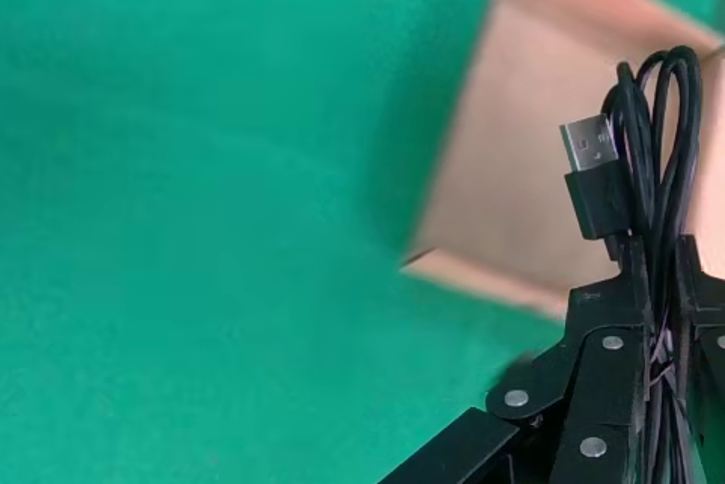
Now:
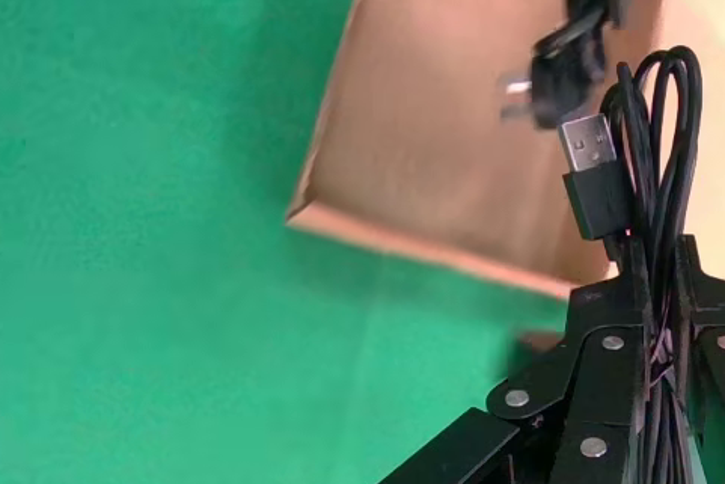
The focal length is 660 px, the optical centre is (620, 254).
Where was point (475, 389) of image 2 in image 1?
hidden
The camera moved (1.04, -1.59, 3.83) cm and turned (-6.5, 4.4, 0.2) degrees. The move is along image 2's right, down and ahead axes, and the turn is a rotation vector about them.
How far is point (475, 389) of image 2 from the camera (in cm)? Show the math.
In image 1: hidden, so can't triangulate
Depth by eye ≈ 35.6 cm
